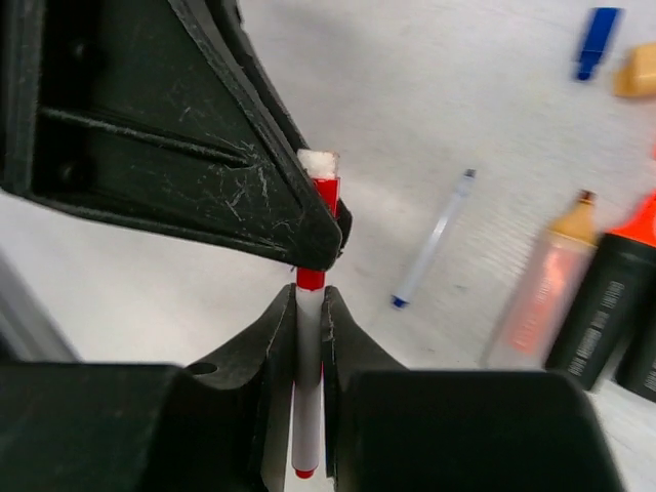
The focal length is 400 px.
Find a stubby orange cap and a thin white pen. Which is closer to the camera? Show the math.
Stubby orange cap: pixel (639, 230), depth ≈ 18.2 cm
Thin white pen: pixel (402, 297), depth ≈ 23.4 cm
Depths: 18.2 < 23.4
Answer: stubby orange cap
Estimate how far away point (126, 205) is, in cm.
10.8
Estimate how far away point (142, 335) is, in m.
0.32
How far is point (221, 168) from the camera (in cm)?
10.6
